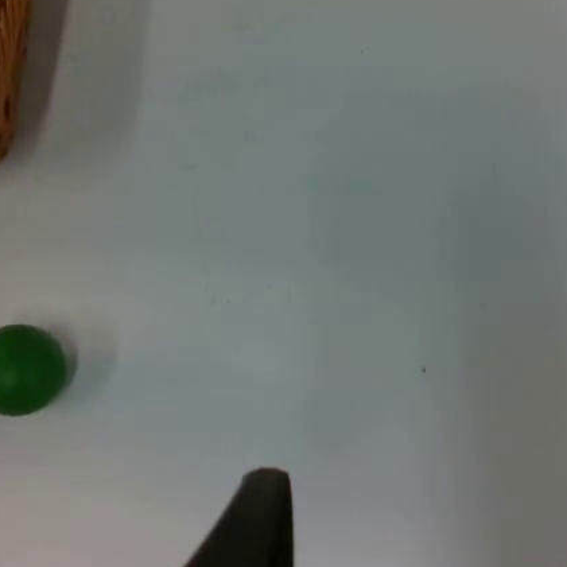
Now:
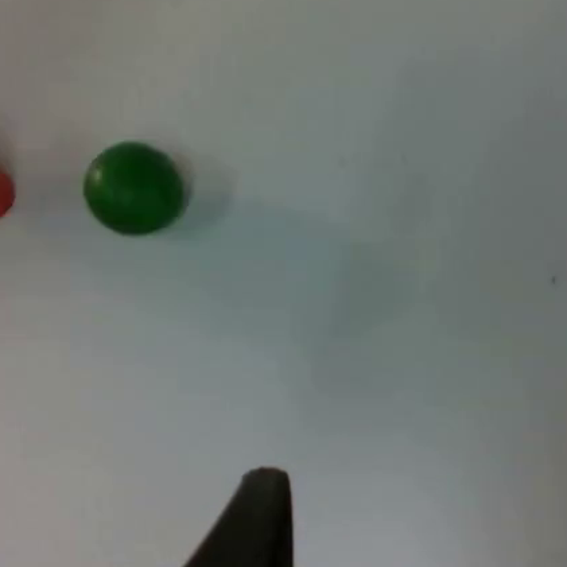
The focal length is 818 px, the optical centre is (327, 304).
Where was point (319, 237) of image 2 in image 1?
[205, 373]
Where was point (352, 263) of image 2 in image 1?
[240, 390]
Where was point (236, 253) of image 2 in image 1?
[130, 406]
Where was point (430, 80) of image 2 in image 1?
[276, 209]
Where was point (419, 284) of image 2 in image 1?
[305, 396]
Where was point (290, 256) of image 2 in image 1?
[181, 397]
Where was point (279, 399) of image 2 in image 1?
[196, 537]
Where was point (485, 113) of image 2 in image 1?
[331, 229]
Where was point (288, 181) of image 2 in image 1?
[167, 327]
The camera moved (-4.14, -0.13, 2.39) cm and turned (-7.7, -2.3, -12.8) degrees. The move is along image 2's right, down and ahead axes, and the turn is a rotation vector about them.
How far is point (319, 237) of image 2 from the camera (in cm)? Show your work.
In image 1: (205, 373)
Lens distortion: small
With the camera's turn undone = (205, 373) rotated by (7.7, 2.3, 12.8) degrees = (238, 239)
Disparity in x = 238 - 319 = -81 px
Pixels from centre = 238 - 327 = -89 px
Depth = (focal length · move right - pixels from centre · move ahead) / disparity = (818 · (-4.14) - (-89) · 2.39) / (-81) = (-3386.52 - (-212.71)) / (-81) = -3173.81 / (-81) = 39.2 cm
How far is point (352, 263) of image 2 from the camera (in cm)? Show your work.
In image 1: (240, 390)
Lens distortion: small
With the camera's turn undone = (240, 390) rotated by (7.7, 2.3, 12.8) degrees = (269, 263)
Disparity in x = 269 - 352 = -83 px
Pixels from centre = 269 - 327 = -58 px
Depth = (focal length · move right - pixels from centre · move ahead) / disparity = (818 · (-4.14) - (-58) · 2.39) / (-83) = (-3386.52 - (-138.62)) / (-83) = -3247.9 / (-83) = 39.1 cm
